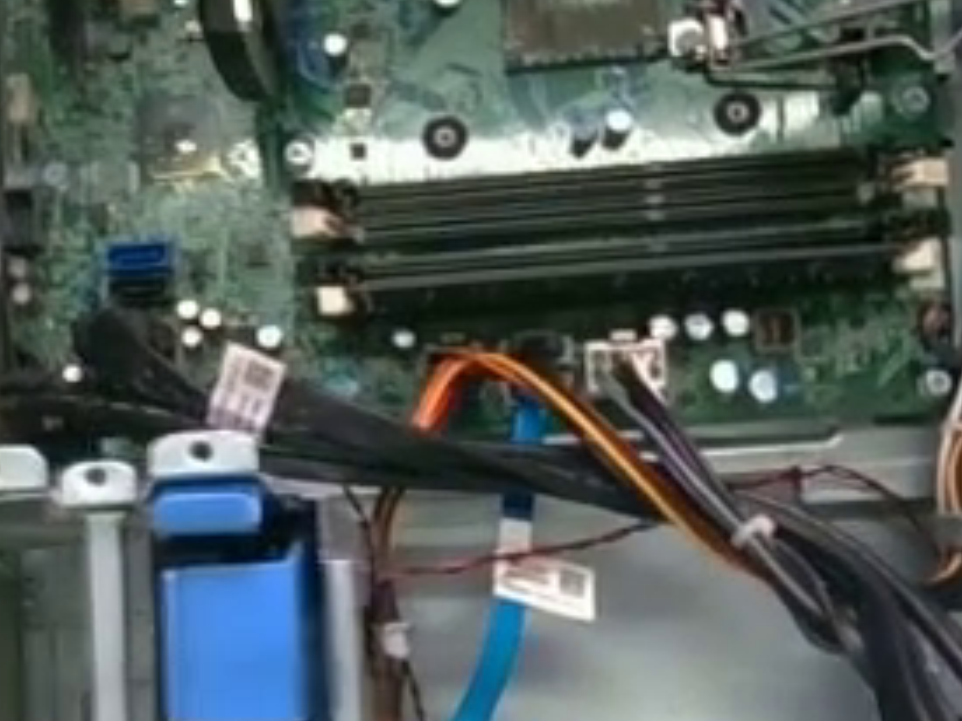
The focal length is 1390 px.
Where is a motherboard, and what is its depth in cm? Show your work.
Position in the image: (508, 1)
Endpoints: (5, 43), (956, 43)
Size in pixels = 956 - 5 = 951 px
True size ~ 25.0 cm
Distance from the camera = focal length * true size / size in pixels = 1390 * 25.0 / 951 = 36.5 cm
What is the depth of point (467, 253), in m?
0.36
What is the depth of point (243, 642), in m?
0.23
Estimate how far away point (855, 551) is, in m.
0.29
